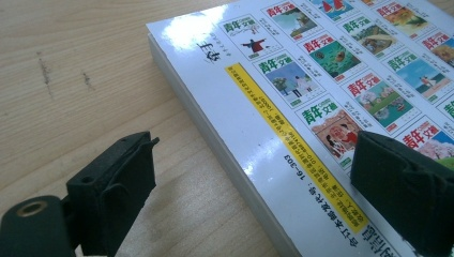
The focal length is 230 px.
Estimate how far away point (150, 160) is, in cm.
8.6
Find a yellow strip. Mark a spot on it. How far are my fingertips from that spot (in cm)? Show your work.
Where the fingertips would meet: at (247, 144), depth ≈ 11.4 cm
Yellow strip: at (289, 145), depth ≈ 10.4 cm
Forward = object depth − fingertip depth = 10.4 − 11.4 = -1.0 cm
Right of the fingertips ≈ 1.8 cm
Down from the fingertips ≈ 0.0 cm
Distance = √(forward² + right² + down²) = √((-1.0)² + 1.8² + 0.0²) = 2.1 cm
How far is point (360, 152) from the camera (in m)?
0.082
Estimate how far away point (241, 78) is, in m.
0.120
